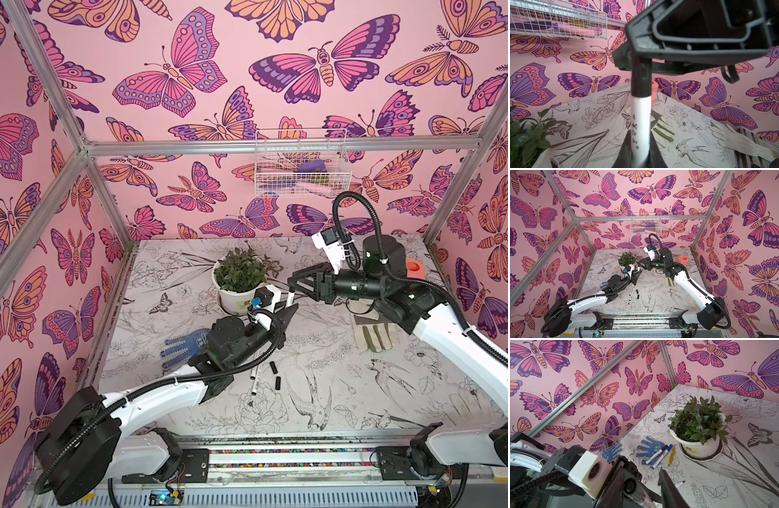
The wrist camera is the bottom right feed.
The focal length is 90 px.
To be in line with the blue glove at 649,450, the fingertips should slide 4.7 cm to the right.
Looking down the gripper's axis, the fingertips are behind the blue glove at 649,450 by 32.9 cm.
